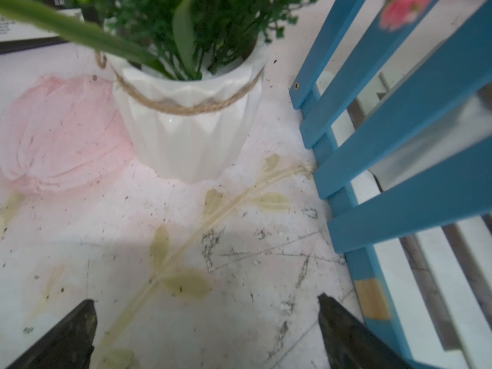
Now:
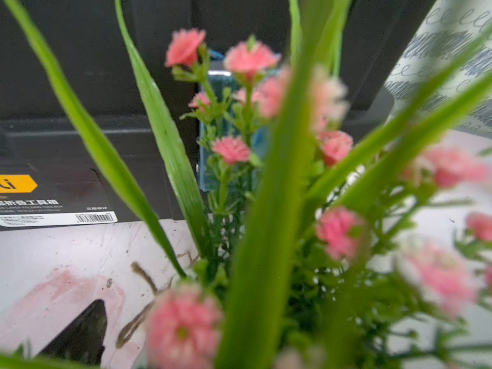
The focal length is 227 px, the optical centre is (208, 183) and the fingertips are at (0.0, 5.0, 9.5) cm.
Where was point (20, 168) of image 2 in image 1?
out of view
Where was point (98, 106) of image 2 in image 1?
out of view
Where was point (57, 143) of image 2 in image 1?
out of view
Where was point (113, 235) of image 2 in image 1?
[86, 49]
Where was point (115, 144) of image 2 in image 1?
out of view
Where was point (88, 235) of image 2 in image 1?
[63, 52]
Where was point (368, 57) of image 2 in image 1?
out of view
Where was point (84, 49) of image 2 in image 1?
out of view
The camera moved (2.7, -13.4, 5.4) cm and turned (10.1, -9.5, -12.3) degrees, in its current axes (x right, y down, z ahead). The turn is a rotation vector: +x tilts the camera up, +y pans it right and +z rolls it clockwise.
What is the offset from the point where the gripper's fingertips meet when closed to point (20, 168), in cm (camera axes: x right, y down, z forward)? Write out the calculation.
Match in image 1: out of view, so can't triangulate
Depth ≈ 12.0 cm
Right of the camera = (x - centre x) · depth / focal length = (20 - 208) · 12.0 / 227 = -9.9 cm
Down from the camera = (y - centre y) · depth / focal length = (168 - 183) · 12.0 / 227 = -0.8 cm
From the fingertips = (right, down, depth) - fingertips = (-9.9, -0.8, 12.0) - (0.0, 5.0, 9.5) = (-9.9, -5.8, 2.5) cm
Between the fingers? no
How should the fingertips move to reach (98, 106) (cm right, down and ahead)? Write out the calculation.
Match in image 1: out of view, so can't triangulate
Depth ≈ 9.7 cm
Right of the camera ≈ -4.7 cm
Down from the camera ≈ -3.1 cm
From the fingertips = (right, down, depth) - fingertips = (-4.7, -3.1, 9.7) - (0.0, 5.0, 9.5) = (-4.7, -8.1, 0.2) cm
Between the fingers? no
